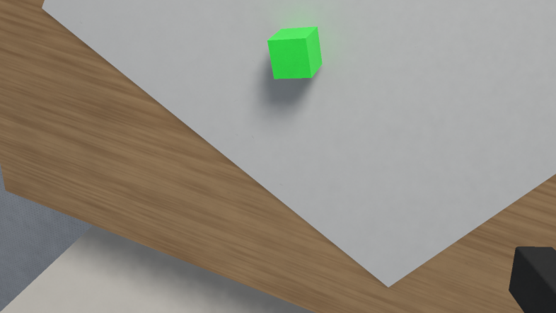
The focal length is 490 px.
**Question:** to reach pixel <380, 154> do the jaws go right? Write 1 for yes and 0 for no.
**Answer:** 1

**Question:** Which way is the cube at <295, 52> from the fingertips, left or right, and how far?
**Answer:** Roughly 0.007 m right for the cube at <295, 52>.

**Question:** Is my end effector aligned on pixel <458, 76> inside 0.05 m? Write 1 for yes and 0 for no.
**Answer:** 0

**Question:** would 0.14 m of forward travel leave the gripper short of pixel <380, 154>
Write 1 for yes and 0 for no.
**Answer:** 1

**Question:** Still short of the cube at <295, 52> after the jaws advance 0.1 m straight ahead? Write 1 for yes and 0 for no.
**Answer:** 1

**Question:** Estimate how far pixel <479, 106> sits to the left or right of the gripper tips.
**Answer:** Estimate: 0.150 m right.

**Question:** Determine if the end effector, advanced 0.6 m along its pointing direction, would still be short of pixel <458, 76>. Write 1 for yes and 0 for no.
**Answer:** 0

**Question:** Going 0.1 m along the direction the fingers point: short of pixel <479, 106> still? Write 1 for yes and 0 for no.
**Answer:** 1

